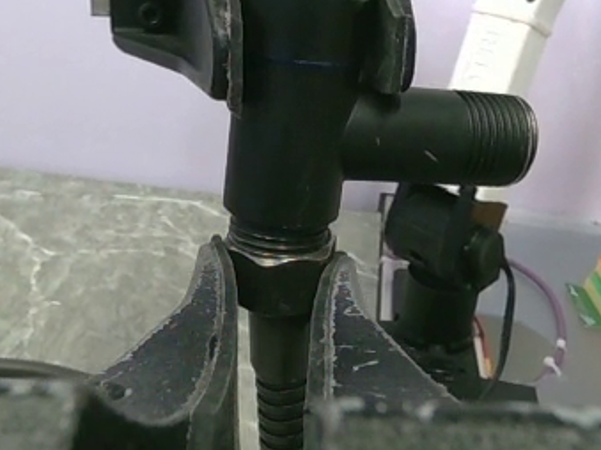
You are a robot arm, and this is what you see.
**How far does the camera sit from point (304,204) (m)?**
0.131 m

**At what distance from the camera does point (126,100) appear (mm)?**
842 mm

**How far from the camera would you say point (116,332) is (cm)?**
58.4 cm

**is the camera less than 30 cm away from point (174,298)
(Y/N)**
N

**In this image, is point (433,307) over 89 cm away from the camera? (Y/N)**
N

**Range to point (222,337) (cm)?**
9.7 cm

